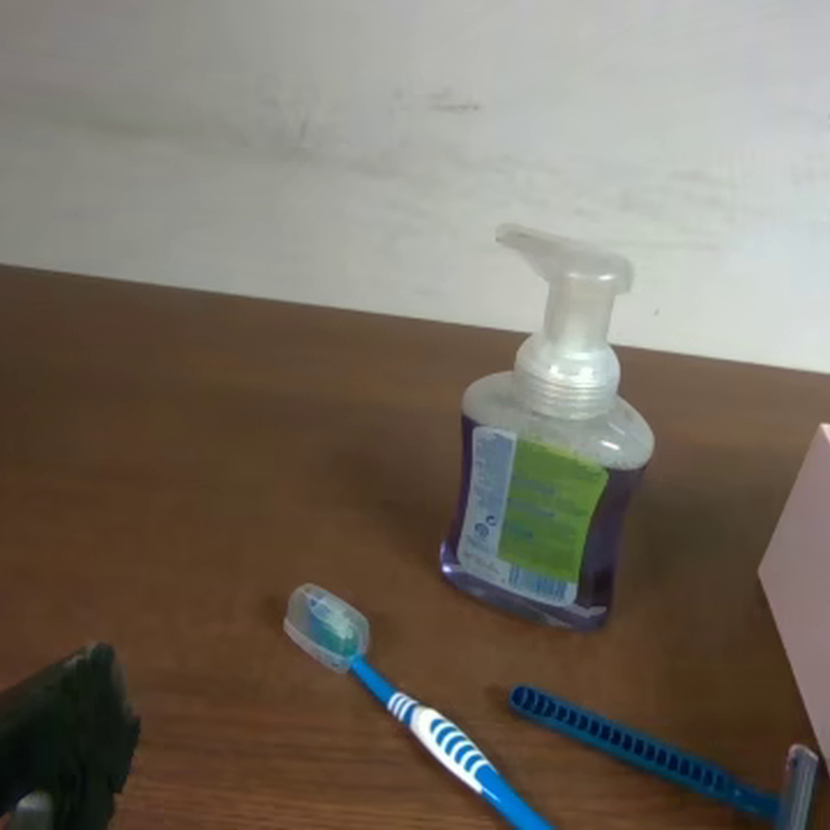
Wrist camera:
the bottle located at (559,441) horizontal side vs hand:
Right
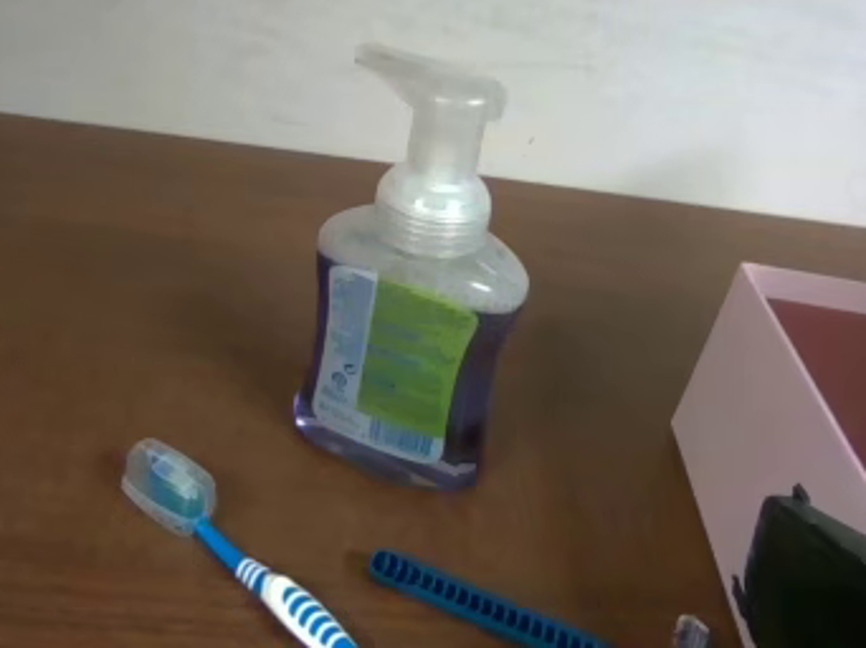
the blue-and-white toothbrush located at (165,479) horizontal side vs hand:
Left
